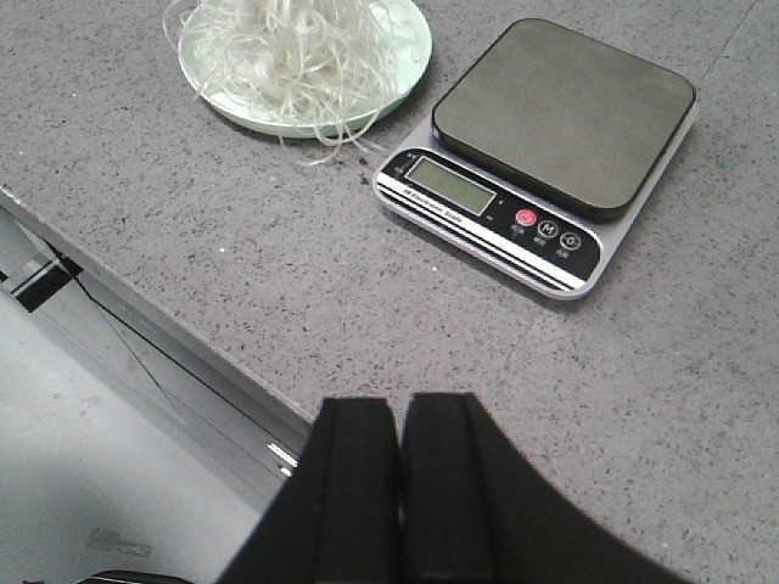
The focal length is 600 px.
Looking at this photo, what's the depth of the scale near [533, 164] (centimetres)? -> 36.3 cm or so.
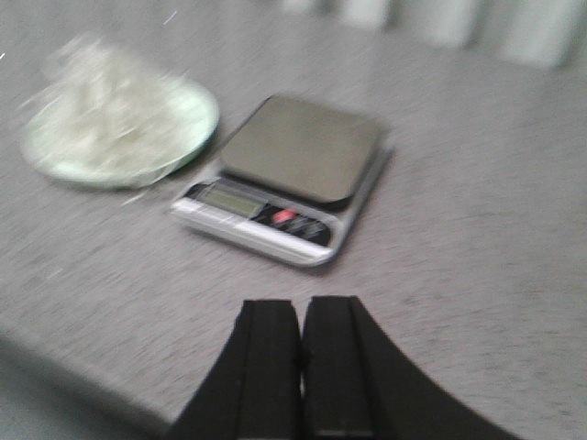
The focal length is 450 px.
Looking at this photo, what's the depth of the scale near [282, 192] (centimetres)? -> 39.8 cm or so.
